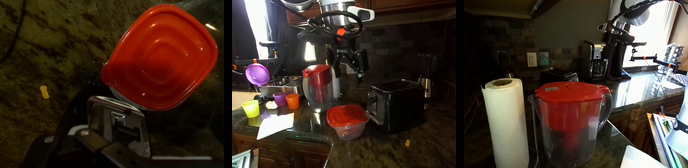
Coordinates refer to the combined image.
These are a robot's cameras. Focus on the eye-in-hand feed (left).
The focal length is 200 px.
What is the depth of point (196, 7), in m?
0.369
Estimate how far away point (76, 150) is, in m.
0.111
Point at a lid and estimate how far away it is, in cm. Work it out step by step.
Pixel: (161, 59)
Edge pixels: (127, 101), (195, 18)
Size in the image = sqrt((195 - 127)**2 + (101 - 18)**2) = 107 px
Real size ~ 16.4 cm
Distance from the camera = focal length * real size / size in the image = 200 * 16.4 / 107 = 30.7 cm
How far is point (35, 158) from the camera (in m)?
0.093
